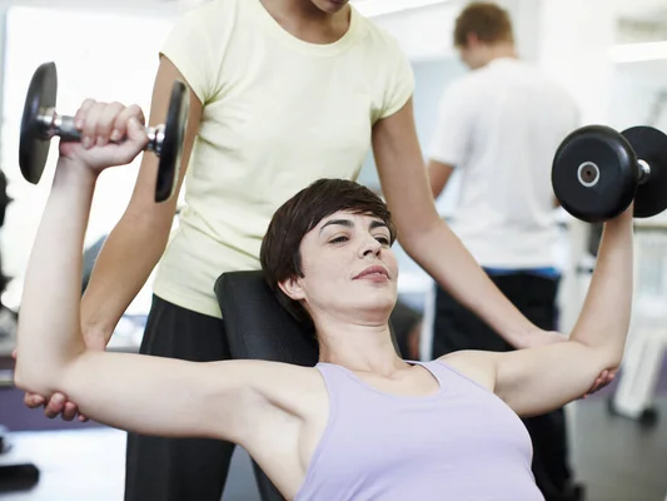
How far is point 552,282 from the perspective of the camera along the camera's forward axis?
249cm

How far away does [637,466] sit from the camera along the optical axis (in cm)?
339

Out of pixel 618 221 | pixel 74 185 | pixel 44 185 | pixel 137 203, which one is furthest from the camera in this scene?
pixel 44 185

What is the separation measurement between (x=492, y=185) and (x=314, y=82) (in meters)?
1.15

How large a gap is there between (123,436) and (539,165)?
2.07 metres

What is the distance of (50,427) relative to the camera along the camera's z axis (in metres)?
3.80

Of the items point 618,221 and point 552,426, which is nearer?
point 618,221

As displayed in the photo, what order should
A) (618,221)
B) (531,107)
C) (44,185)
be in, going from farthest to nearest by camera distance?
1. (44,185)
2. (531,107)
3. (618,221)

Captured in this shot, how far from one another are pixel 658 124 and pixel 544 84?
372 cm

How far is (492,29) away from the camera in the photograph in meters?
2.51

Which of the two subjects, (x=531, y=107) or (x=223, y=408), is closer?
(x=223, y=408)

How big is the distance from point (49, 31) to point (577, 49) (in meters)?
3.39

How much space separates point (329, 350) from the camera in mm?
1409

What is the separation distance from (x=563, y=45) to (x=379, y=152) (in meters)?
5.19

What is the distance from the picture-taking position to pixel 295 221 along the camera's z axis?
1399mm

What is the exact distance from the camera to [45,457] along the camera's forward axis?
3333mm

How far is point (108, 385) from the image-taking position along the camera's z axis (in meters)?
1.13

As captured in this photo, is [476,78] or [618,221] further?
[476,78]

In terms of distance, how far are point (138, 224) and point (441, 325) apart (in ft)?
4.36

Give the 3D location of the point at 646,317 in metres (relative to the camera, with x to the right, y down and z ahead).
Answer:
(1.93, 0.41, 5.85)

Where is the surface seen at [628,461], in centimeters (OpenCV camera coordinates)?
(108, 77, 346)

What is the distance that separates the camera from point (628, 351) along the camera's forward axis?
15.6 ft

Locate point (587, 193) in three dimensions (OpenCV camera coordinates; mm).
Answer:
(387, -87, 1448)
